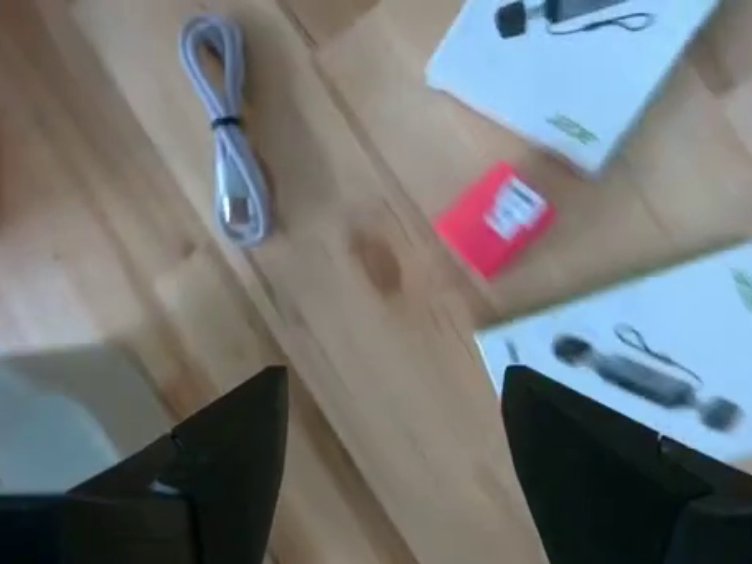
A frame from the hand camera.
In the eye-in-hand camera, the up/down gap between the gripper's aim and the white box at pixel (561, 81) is 0.066 m up.
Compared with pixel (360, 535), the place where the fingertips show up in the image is higher.
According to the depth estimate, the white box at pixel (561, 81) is 0.216 m from the camera.
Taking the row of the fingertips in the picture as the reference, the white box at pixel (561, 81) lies above it.
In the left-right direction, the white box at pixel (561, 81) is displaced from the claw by 0.072 m to the right.
